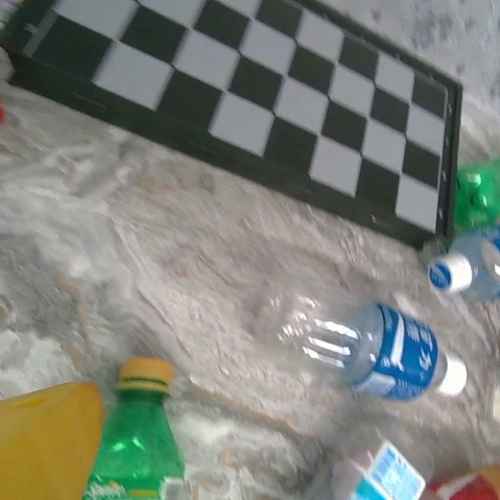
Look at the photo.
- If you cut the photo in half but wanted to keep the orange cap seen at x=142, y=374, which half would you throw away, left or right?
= right
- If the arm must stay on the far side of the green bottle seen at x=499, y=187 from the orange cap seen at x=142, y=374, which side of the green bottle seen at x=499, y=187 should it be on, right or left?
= right
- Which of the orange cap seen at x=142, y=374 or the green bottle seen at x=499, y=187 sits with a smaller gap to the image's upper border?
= the green bottle
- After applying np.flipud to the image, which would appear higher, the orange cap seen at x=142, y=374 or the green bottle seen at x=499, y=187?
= the orange cap
